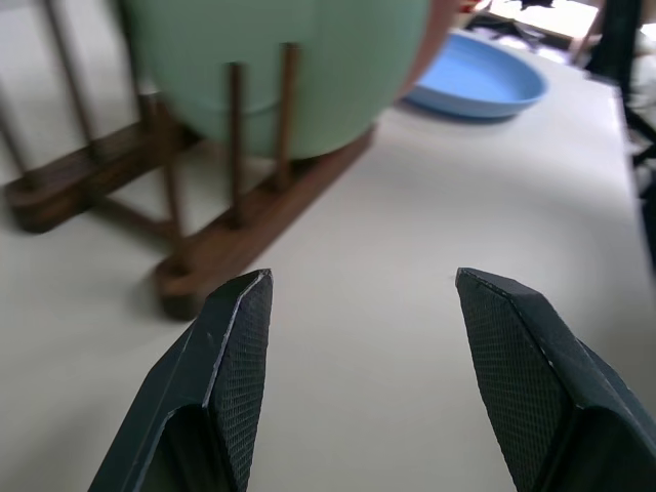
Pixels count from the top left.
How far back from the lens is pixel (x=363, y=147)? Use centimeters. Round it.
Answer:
31 centimeters
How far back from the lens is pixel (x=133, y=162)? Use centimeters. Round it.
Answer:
24 centimeters
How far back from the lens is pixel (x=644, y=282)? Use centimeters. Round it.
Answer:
26 centimeters
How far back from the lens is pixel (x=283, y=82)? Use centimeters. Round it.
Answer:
18 centimeters
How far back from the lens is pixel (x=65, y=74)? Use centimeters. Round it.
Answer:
20 centimeters
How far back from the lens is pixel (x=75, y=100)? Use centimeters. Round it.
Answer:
21 centimeters
